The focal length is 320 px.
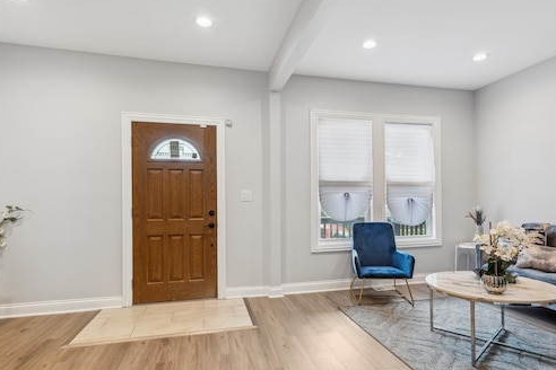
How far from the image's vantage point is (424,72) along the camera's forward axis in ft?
13.7

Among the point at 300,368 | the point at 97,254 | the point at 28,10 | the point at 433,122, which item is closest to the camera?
the point at 300,368

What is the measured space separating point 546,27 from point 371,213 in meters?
2.67

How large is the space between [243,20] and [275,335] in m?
2.91

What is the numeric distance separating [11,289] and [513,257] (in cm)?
473

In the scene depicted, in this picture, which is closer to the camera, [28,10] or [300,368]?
[300,368]

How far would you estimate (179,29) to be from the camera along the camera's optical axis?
10.7 feet

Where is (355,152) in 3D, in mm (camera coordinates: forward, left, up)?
(4409, -1083, 435)

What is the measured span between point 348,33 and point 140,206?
9.63ft

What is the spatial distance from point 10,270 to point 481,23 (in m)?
5.36

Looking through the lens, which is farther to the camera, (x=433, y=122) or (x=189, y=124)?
(x=433, y=122)

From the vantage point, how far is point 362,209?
435cm

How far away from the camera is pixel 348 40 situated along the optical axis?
133 inches

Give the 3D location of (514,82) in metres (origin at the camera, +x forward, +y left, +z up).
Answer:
(4.18, -3.14, 1.34)

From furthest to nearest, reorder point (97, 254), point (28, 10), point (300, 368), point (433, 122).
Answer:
point (433, 122), point (97, 254), point (28, 10), point (300, 368)

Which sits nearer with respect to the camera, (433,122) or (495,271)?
(495,271)

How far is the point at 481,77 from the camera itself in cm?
432

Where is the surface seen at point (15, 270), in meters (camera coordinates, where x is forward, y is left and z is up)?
(3.43, 2.77, -0.91)

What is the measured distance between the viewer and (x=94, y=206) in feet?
11.9

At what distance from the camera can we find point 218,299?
12.5 ft

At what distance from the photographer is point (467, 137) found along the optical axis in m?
4.76

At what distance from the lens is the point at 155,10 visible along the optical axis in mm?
2956

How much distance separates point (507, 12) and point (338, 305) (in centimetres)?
330
